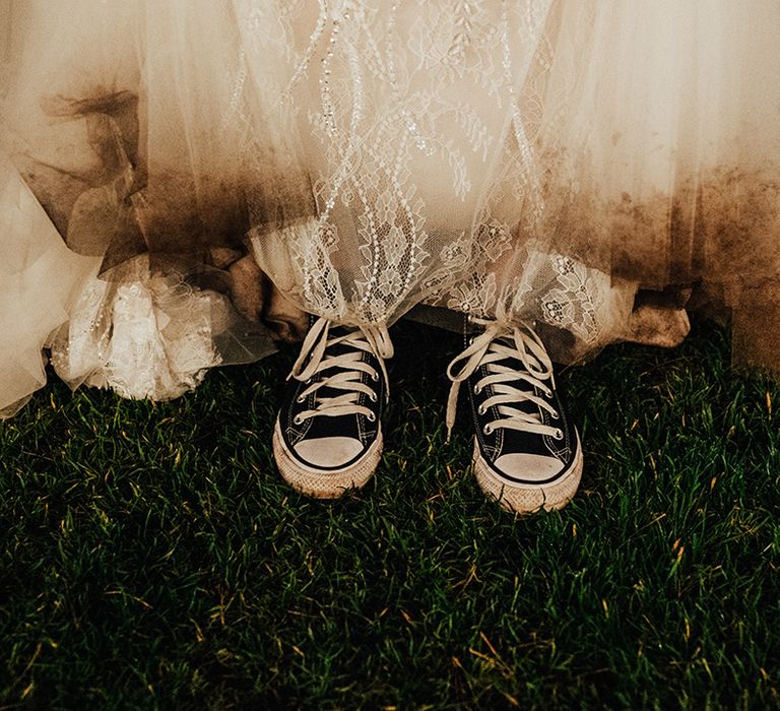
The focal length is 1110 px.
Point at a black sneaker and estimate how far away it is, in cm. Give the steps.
Position in the image: (518, 419)
Opposite edges: (485, 320), (546, 509)
Apparent span = √((546 − 485)² + (509 − 320)²) = 199 px
True span ≈ 18.9 cm
Distance from the camera = focal length × true span / apparent span = 1110 × 18.9 / 199 = 105.4 cm
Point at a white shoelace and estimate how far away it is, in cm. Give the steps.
Position in the image: (506, 377)
Opposite edges: (478, 318), (531, 432)
Apparent span = √((531 − 478)² + (432 − 318)²) = 126 px
True span ≈ 12.4 cm
Distance from the camera = focal length × true span / apparent span = 1110 × 12.4 / 126 = 109.2 cm
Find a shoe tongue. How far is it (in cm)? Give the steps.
Position in the image: (518, 381)
Opposite edges: (501, 338), (531, 413)
Apparent span = √((531 − 501)² + (413 − 338)²) = 81 px
True span ≈ 8.0 cm
Distance from the camera = focal length × true span / apparent span = 1110 × 8.0 / 81 = 109.6 cm
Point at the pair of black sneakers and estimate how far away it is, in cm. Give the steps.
Position in the image: (496, 397)
Opposite edges: (285, 403), (575, 428)
Apparent span = √((575 − 285)² + (428 − 403)²) = 291 px
True span ≈ 27.8 cm
Distance from the camera = focal length × true span / apparent span = 1110 × 27.8 / 291 = 106.0 cm
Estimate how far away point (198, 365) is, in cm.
114.0
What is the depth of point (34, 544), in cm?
98.3
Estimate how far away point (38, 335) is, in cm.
110.2
